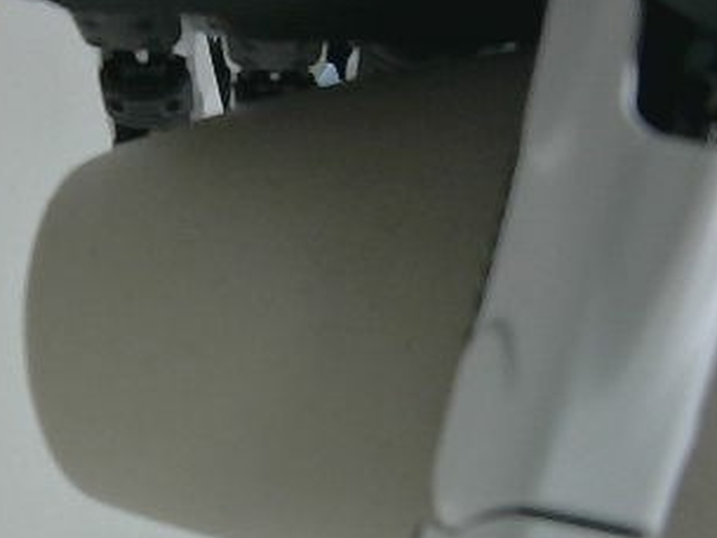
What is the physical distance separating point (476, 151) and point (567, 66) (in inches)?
1.33

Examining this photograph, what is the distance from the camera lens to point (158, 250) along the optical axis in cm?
12.5

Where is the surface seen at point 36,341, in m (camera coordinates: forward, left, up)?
(0.134, 0.041, -0.009)

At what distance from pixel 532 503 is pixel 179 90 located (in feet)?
0.38

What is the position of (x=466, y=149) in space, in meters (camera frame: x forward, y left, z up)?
(0.113, -0.011, 0.012)

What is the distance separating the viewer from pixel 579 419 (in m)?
0.08

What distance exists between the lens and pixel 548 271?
7.9 cm

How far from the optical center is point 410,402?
4.37 inches

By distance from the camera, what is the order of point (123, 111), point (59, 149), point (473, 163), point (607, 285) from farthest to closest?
point (59, 149)
point (123, 111)
point (473, 163)
point (607, 285)

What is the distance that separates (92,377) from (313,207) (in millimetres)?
36

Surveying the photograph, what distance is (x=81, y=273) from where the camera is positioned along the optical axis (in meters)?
0.13

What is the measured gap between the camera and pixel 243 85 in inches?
6.38

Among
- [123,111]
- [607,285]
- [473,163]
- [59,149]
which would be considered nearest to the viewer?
[607,285]

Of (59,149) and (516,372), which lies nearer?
(516,372)

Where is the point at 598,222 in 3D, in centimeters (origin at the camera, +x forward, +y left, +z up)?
(7.7, -1.7, 0.3)

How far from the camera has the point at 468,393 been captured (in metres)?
0.09

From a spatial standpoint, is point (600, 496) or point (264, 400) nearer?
point (600, 496)

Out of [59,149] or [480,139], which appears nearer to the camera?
[480,139]

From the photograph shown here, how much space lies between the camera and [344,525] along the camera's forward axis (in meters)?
0.12

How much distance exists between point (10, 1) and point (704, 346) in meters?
0.35

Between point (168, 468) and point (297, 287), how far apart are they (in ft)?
0.10

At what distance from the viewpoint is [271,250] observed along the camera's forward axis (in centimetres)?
11.8
